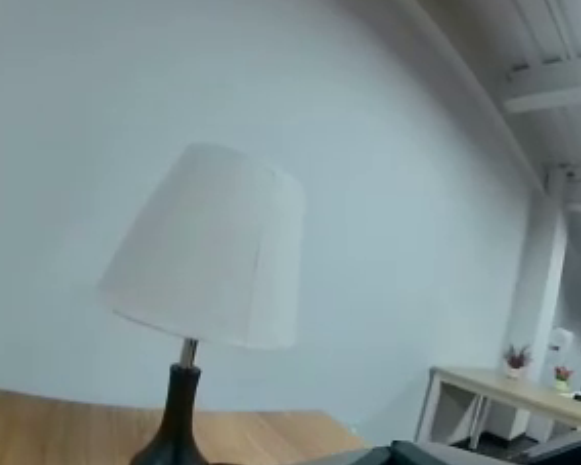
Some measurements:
Query: How far is the surface at (508,281) located from the surface at (395,293)?
Result: 1.40 m
Query: How far is the surface at (475,308) located from the surface at (428,27)?
Result: 1.85 m
Query: How far is the surface at (354,138) located from the surface at (444,177)?
Result: 0.68 m
Query: The surface at (395,293) — depth?
Result: 1.50 m
Query: Assess if the surface at (508,281) is at a larger distance from the camera than the surface at (453,339). Return a boolean.
Result: True
Query: Which one is closer to the lens, the surface at (444,177) or the surface at (354,138), in this image?
Result: The surface at (354,138)
Query: how far away is the surface at (428,27) from the camera in this shot
Result: 1.43 m
